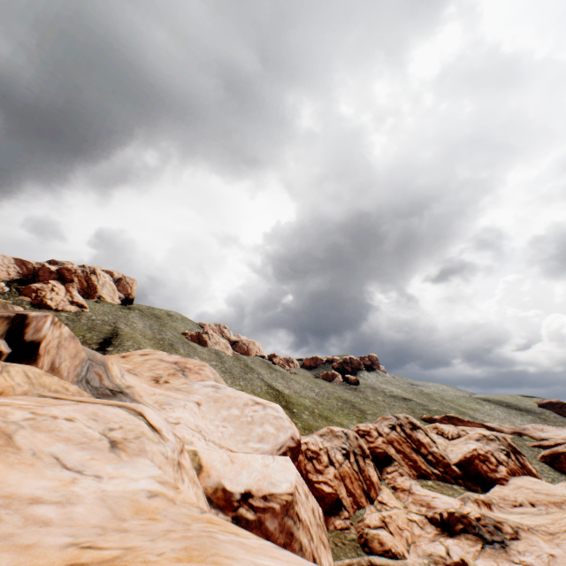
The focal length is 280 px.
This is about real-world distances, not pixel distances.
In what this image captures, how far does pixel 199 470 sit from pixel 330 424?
177ft

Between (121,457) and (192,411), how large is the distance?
38.7 ft

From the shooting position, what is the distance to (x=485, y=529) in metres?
29.8

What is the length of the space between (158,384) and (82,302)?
75.1 metres

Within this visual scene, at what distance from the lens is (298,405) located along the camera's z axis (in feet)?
209

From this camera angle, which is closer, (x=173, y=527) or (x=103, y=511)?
(x=173, y=527)

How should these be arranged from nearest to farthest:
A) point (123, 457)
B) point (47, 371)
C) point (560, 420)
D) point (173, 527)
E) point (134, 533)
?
point (134, 533), point (173, 527), point (123, 457), point (47, 371), point (560, 420)

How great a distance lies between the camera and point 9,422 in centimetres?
558

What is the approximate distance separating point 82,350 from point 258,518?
10.4 m

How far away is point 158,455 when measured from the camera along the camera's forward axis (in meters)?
6.91

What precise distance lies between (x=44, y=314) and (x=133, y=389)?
25.1 feet

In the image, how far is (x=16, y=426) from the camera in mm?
5531

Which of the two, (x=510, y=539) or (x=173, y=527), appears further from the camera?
(x=510, y=539)

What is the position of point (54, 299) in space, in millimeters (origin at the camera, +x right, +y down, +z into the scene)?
(-59627, 4267, 73812)

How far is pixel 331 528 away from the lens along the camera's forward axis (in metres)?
29.4

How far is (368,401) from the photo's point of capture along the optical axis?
78.0m

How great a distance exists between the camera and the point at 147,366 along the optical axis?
22.9m

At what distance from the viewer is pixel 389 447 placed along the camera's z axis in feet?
147

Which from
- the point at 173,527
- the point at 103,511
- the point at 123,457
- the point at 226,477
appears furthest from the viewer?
the point at 226,477

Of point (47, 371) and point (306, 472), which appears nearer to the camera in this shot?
point (47, 371)

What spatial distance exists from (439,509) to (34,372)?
41417mm

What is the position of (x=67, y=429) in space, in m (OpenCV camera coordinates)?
(-4.66, 3.17, 6.12)

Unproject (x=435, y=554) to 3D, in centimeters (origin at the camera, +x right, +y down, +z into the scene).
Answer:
(1423, 2536, 2639)
